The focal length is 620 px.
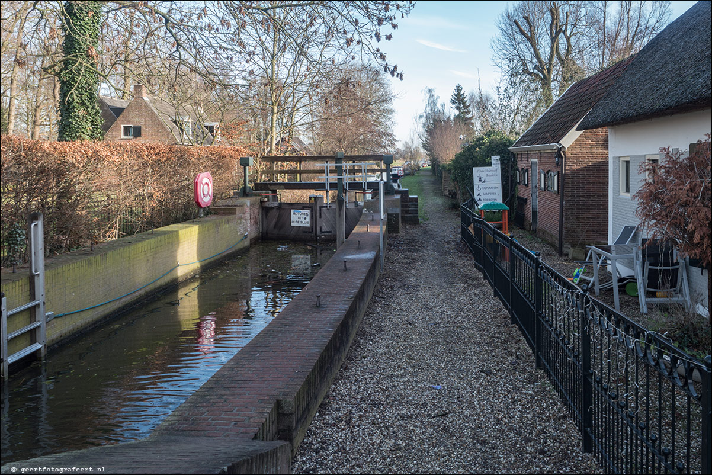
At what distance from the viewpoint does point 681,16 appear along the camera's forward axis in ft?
39.6

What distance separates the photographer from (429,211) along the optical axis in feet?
103

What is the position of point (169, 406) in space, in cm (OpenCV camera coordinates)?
(-215, 196, 719)

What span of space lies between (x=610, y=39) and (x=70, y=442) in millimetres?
32846

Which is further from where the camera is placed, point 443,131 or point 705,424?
point 443,131

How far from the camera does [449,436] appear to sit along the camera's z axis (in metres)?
5.63

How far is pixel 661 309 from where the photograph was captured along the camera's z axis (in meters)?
10.1

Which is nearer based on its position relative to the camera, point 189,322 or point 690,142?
point 690,142

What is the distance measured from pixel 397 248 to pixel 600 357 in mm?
13878

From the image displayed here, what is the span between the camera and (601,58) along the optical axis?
3291cm

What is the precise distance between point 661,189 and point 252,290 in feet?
29.1

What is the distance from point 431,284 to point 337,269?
251 cm

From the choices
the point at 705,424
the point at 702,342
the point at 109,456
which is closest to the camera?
the point at 705,424

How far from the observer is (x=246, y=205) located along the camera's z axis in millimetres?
21125

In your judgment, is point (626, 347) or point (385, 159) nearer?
point (626, 347)

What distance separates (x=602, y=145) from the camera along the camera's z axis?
16.9m

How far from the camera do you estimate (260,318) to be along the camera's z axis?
11.4 meters

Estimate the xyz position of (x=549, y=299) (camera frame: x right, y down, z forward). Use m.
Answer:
(2.12, 0.69, 6.82)

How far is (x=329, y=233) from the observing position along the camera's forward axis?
902 inches

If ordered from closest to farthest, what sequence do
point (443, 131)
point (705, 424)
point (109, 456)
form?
point (705, 424) < point (109, 456) < point (443, 131)

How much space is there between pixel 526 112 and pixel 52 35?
93.1 feet

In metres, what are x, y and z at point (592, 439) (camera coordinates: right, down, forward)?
(1.96, 1.67, 5.16)

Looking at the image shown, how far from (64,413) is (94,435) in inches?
38.7
